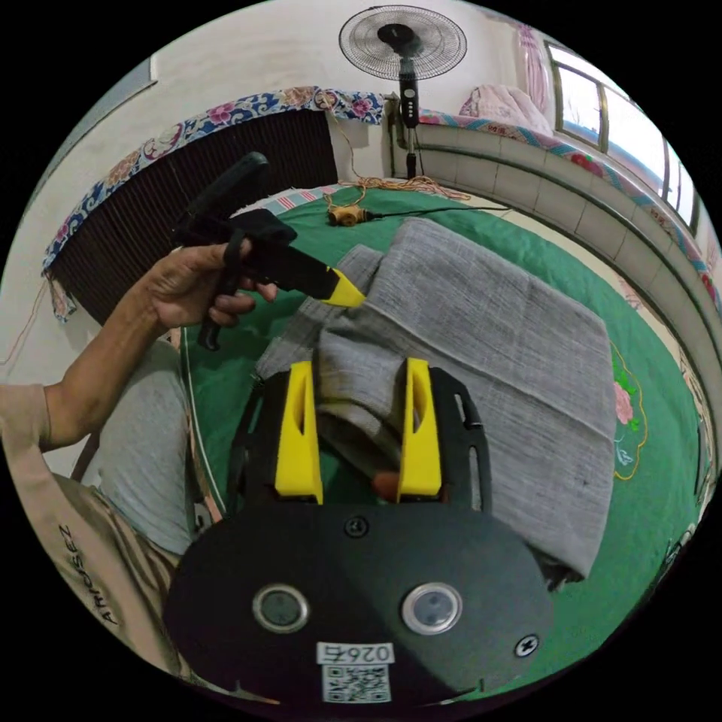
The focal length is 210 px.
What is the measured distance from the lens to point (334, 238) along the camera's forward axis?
0.465 meters

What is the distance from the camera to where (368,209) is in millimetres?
551

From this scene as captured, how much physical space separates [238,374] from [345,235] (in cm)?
41.0

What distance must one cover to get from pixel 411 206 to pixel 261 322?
543 mm

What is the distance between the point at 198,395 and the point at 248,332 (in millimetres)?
126

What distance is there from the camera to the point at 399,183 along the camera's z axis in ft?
2.122

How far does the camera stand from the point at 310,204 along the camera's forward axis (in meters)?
0.648

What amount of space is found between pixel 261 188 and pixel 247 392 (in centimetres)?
96.7

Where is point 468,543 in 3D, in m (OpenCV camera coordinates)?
(0.027, 0.045, 0.039)

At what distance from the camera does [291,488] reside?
0.060m

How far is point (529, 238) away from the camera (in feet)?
1.239

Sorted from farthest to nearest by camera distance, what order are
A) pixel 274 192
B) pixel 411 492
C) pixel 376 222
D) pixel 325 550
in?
pixel 274 192 > pixel 376 222 > pixel 411 492 > pixel 325 550

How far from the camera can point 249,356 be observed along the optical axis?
28.6cm

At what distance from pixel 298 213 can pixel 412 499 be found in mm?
834

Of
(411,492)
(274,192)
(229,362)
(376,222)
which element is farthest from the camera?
(274,192)

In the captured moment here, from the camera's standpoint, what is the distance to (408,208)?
1.672ft

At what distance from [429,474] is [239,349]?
12.61 inches

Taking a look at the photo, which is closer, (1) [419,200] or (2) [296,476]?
(2) [296,476]

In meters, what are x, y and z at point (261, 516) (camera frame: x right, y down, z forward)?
(-0.028, 0.041, 0.045)

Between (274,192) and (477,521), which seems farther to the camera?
(274,192)

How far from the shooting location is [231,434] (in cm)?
22.6

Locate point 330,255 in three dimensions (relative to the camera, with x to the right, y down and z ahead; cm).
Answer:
(-6.9, -23.9, 41.7)

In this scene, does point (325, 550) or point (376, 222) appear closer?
point (325, 550)
